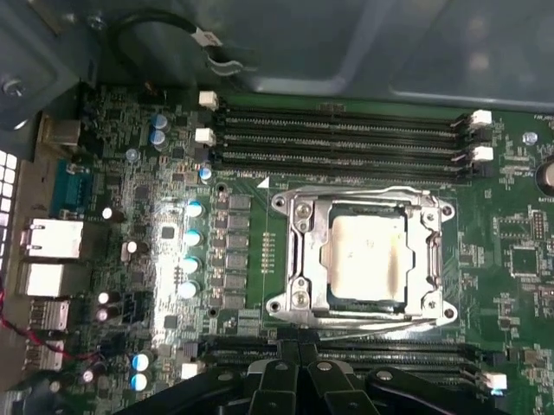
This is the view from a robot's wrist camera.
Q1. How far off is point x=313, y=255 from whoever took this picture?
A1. 0.181 m.

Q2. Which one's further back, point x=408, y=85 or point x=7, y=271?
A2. Looks like point x=408, y=85.

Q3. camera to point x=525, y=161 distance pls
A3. 0.201 m, roughly.

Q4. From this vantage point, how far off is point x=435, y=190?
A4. Somewhere near 0.196 m.

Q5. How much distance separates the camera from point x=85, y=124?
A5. It's about 0.185 m away.

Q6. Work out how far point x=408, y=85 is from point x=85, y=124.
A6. 0.178 m

